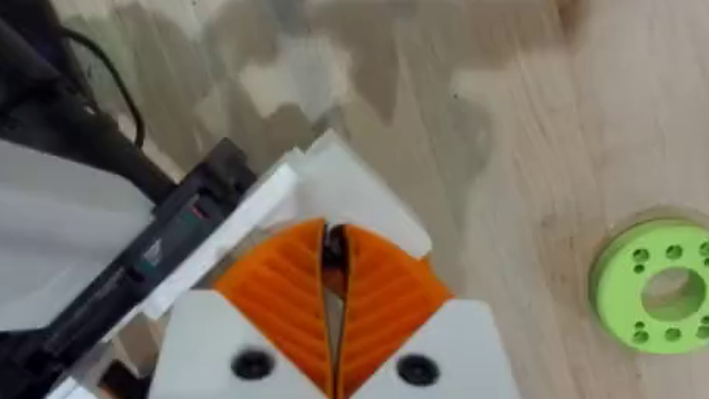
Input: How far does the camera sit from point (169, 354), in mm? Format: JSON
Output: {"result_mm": 136}
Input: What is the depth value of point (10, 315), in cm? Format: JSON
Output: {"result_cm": 16.2}
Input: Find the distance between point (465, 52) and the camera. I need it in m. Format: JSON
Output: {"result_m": 0.339}
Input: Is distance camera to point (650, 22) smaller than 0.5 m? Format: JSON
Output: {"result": true}
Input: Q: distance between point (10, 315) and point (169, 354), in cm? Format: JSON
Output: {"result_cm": 6.2}
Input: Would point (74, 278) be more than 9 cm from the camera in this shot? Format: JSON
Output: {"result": true}
